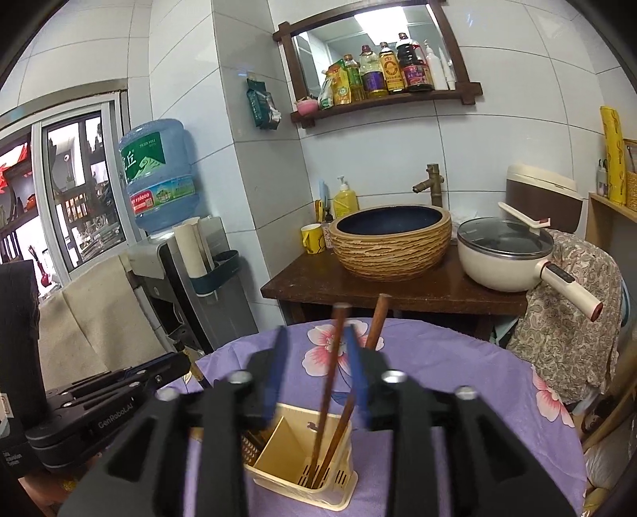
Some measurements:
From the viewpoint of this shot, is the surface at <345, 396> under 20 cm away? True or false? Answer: False.
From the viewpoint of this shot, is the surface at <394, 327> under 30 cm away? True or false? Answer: False.
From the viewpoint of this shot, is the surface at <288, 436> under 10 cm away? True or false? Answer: False.
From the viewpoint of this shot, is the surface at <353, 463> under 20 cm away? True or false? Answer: False.
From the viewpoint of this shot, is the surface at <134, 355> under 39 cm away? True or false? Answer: False.
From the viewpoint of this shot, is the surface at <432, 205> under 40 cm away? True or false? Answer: False.
